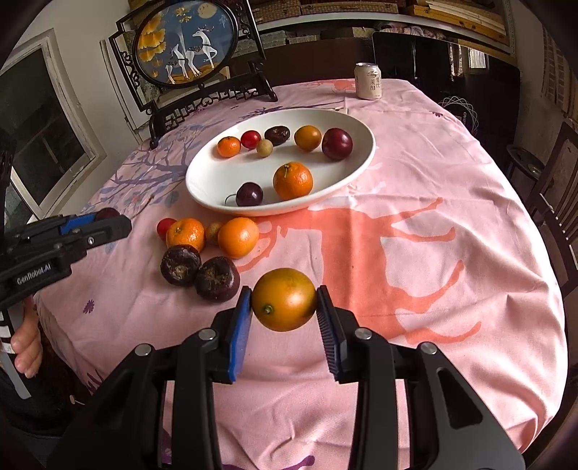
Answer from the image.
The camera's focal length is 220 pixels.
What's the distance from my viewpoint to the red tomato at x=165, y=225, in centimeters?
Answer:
23.4
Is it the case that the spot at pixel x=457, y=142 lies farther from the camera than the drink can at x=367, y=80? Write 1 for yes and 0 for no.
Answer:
0
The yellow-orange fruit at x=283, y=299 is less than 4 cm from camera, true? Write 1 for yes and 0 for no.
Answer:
0
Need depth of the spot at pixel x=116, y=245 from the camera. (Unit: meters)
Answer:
0.272
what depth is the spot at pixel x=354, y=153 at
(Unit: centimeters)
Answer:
26.3
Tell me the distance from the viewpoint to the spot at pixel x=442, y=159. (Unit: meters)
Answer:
0.236
